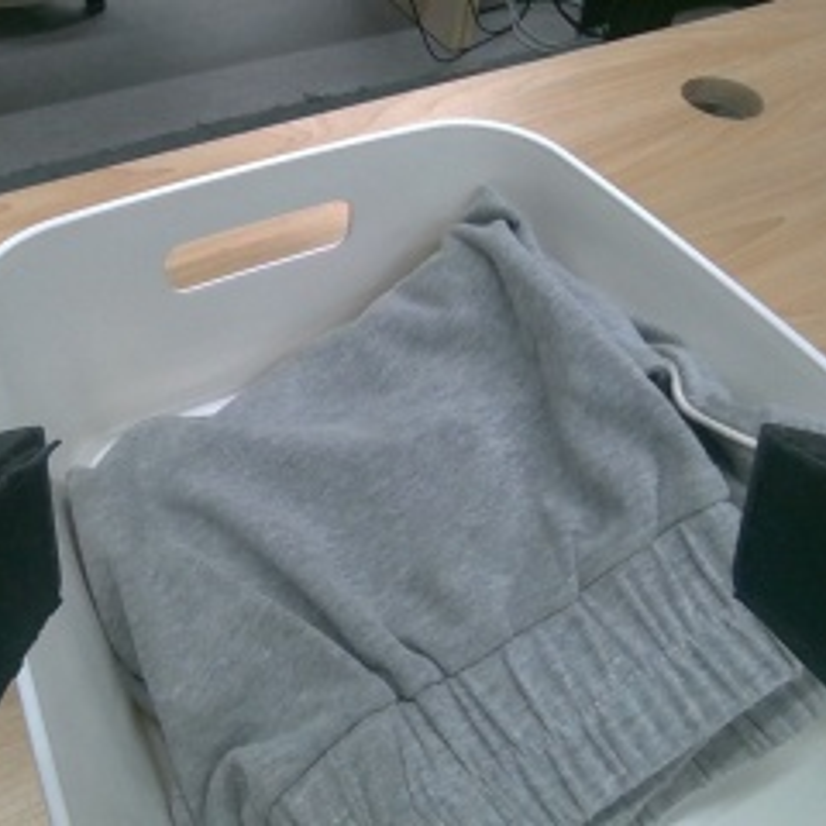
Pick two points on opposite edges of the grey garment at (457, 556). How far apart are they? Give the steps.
True span ≈ 16.0 cm
Edge pixels: (149, 699), (705, 442)
Span in the image = √((705 − 149)² + (699 − 442)²) = 613 px
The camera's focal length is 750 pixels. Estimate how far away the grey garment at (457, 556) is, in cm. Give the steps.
Depth = focal length × true span ÷ span in the image = 750 × 16.0 ÷ 613 = 19.6 cm
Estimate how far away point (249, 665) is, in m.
0.198
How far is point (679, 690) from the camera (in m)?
0.174
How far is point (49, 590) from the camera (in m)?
0.089
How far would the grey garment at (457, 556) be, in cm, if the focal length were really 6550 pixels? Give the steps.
Depth = focal length × true span ÷ span in the image = 6550 × 16.0 ÷ 613 = 171.0 cm
